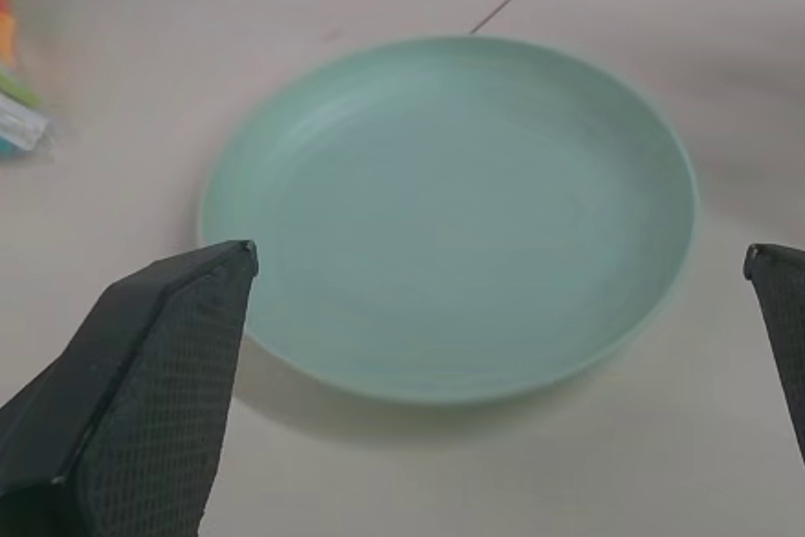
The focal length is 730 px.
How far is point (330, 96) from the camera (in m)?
0.344
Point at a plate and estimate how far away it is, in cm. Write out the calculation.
Location: (453, 211)
Endpoints: (198, 221), (695, 221)
Size in the image = 695 − 198 = 497 px
Actual size ≈ 19.2 cm
Distance from the camera = focal length × actual size / size in the image = 730 × 19.2 / 497 = 28.2 cm
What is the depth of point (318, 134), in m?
0.333
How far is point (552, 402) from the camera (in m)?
0.239
